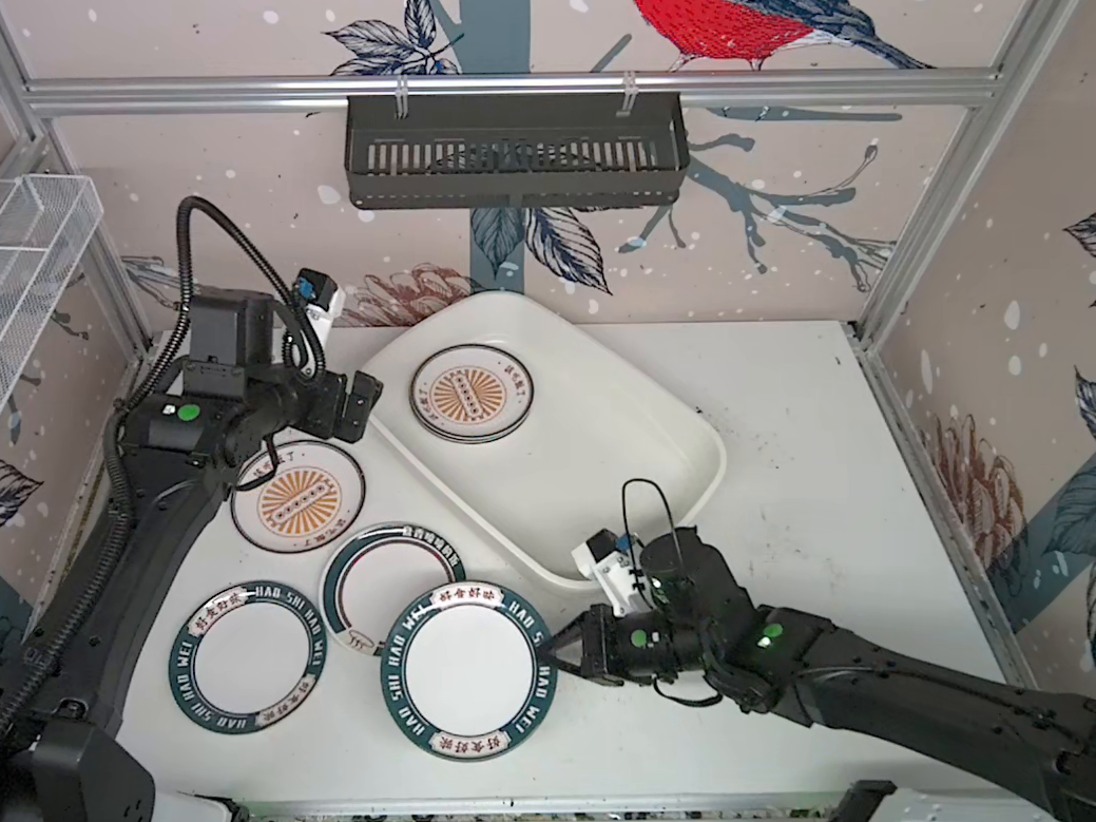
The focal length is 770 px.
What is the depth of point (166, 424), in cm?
54.5
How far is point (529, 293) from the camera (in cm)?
120.1
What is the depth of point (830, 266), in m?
1.186
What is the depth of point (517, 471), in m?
1.074
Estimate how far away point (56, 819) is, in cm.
41.0
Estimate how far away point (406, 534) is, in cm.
98.8
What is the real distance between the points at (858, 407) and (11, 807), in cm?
112.8
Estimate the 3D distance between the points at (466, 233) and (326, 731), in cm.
69.8
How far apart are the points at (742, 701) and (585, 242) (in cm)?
72.9
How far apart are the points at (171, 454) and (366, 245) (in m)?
0.675
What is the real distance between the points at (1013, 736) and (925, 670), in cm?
7.2
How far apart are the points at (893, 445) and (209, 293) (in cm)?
96.1
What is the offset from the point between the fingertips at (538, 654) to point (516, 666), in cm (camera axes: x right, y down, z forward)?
-2.3, 1.1, -0.3
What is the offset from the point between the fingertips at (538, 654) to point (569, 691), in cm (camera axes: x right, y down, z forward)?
4.2, 6.8, 8.0
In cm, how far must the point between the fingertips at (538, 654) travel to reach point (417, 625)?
13.2
